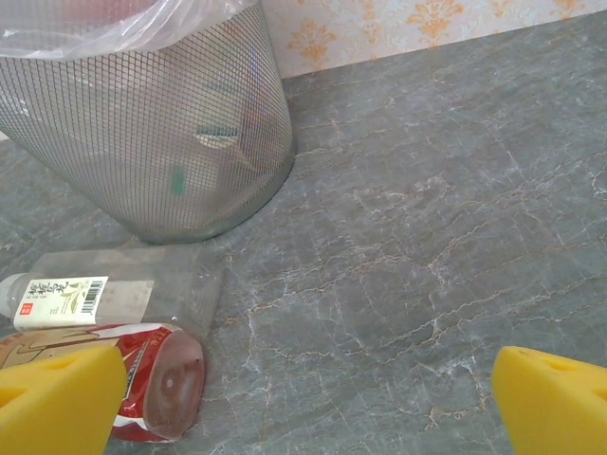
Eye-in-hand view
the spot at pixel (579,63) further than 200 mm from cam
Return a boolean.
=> True
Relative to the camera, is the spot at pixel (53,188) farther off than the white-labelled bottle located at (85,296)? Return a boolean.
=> True
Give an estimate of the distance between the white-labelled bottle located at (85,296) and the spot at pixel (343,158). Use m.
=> About 0.253 m, straight-line.
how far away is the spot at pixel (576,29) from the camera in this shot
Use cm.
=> I'd say 39.8 cm.
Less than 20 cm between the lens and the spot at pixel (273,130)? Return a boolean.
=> False
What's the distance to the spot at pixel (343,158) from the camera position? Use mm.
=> 369 mm.
